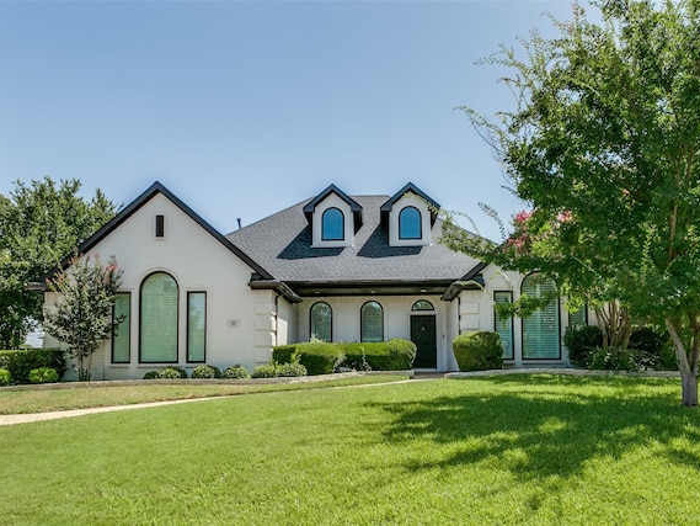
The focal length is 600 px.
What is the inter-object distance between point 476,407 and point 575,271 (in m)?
2.56

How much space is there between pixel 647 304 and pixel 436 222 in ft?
55.9

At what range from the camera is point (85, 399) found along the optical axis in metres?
13.7

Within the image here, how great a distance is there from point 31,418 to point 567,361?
15.1m

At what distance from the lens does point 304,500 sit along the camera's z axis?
6075 millimetres

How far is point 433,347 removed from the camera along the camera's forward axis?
2210cm

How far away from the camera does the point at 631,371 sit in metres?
15.9

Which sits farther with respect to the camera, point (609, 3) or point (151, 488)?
point (609, 3)

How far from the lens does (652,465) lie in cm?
638

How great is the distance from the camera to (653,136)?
850 centimetres

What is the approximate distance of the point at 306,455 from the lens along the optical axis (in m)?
7.26

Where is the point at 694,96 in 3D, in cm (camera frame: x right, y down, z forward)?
(470, -227, 828)

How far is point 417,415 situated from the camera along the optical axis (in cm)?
891

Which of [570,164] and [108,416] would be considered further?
[108,416]

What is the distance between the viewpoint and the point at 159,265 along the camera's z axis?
18624mm

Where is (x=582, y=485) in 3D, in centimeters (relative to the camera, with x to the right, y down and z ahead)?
(228, 218, 591)

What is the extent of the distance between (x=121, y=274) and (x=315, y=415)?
455 inches

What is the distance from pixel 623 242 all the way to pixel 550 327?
36.7ft

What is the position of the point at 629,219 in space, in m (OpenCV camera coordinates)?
(4.04, -0.62, 8.75)

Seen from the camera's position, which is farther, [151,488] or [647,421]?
[647,421]

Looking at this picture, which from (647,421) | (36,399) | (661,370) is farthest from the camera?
(661,370)

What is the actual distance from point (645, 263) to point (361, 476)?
4.79 metres

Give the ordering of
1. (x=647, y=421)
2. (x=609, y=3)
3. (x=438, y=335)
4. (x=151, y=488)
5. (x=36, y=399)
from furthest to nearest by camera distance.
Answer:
1. (x=438, y=335)
2. (x=36, y=399)
3. (x=609, y=3)
4. (x=647, y=421)
5. (x=151, y=488)
